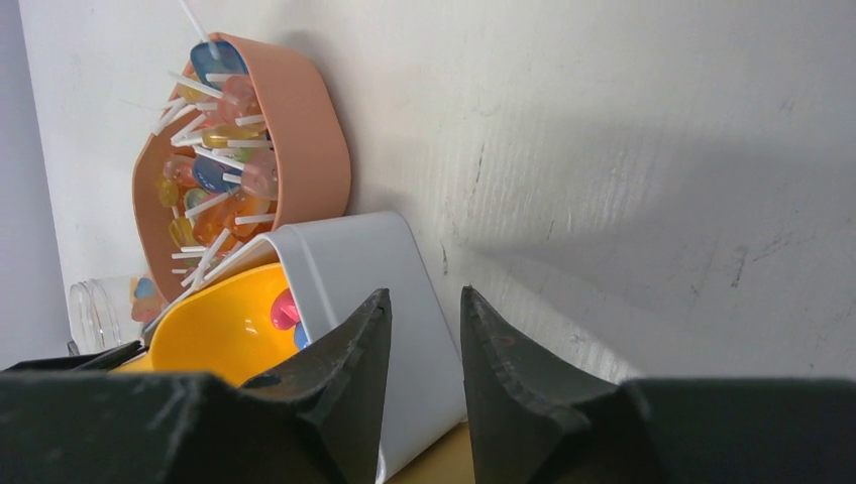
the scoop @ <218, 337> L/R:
Left
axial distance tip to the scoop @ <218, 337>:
1.2 in
